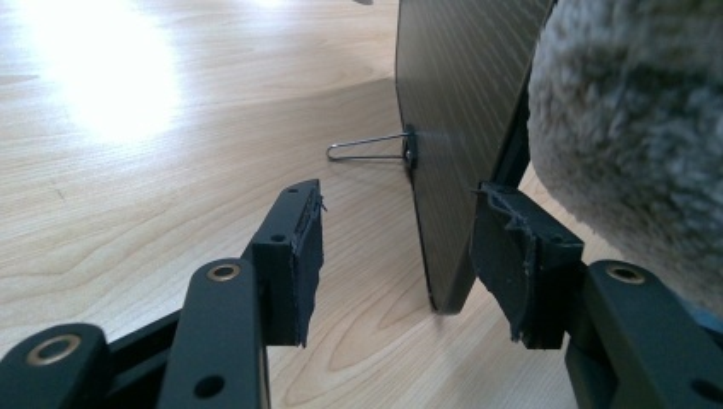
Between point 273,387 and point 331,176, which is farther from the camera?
point 331,176

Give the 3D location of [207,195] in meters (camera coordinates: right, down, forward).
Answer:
(-0.100, -0.006, 0.241)

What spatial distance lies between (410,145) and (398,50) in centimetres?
15.0

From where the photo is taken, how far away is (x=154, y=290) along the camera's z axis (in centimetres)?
19.3

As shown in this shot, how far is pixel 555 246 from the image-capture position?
2.87 inches

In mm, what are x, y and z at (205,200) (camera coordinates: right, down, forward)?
(-100, -3, 238)

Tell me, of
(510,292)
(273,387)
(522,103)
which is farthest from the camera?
(273,387)

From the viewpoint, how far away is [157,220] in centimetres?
21.8

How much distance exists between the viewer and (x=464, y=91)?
19.2 centimetres

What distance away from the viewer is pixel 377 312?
227 millimetres

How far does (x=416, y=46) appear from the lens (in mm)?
312

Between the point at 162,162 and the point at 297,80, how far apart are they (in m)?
0.161

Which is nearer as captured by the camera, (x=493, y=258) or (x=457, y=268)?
(x=493, y=258)

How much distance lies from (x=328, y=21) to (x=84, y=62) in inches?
10.99

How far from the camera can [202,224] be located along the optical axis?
0.226 m

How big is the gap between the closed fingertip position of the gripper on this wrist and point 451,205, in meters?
0.106

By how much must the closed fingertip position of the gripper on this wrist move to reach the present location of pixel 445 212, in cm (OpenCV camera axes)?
(3.9, 0.3, 10.4)

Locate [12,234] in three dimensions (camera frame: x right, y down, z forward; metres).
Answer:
(-0.178, 0.015, 0.187)

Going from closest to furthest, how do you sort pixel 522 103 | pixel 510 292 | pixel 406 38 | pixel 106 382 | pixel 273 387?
pixel 106 382 → pixel 510 292 → pixel 522 103 → pixel 273 387 → pixel 406 38

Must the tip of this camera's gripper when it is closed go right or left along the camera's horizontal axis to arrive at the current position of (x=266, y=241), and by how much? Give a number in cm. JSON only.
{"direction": "left", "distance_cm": 2.9}

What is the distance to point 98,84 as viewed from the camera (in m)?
0.271

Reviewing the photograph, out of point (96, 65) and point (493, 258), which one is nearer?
point (493, 258)

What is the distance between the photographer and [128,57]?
300 mm

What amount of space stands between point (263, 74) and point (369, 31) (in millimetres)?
201

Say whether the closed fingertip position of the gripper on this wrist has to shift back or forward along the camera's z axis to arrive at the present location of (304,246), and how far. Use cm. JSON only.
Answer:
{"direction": "back", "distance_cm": 2.8}

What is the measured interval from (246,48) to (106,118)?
15.9 centimetres

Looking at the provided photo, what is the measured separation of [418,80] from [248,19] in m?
0.225
